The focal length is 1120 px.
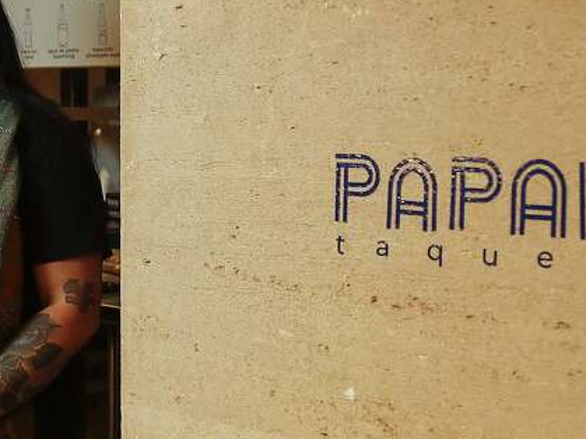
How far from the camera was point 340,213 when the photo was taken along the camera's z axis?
1.09 metres

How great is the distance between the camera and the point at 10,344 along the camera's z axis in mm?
1969

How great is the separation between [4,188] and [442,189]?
1135mm

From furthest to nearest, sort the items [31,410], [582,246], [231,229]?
1. [31,410]
2. [231,229]
3. [582,246]

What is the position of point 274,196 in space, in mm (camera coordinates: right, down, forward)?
(-19, -23, 1123)

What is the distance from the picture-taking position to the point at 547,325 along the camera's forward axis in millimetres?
995

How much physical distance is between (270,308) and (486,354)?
0.22 metres

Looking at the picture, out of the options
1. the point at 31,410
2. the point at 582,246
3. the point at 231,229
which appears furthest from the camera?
the point at 31,410

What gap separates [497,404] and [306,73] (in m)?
0.36

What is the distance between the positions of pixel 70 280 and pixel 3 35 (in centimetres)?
50

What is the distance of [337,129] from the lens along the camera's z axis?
3.55ft

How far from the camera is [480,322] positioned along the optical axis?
102cm

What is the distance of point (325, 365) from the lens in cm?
111

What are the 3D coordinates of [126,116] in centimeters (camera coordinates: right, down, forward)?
(-18, -11, 121)

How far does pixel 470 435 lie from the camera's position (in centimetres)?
103

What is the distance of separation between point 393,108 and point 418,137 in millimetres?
38

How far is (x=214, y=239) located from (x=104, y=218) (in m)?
0.97

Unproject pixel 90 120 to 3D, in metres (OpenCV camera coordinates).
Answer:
(-0.64, -0.32, 3.51)

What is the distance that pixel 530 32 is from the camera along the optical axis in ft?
3.22

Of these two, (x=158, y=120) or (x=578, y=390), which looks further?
(x=158, y=120)

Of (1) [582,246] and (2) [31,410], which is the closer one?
(1) [582,246]

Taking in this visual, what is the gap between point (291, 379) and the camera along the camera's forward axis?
1.13m

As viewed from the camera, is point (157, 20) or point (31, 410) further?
point (31, 410)
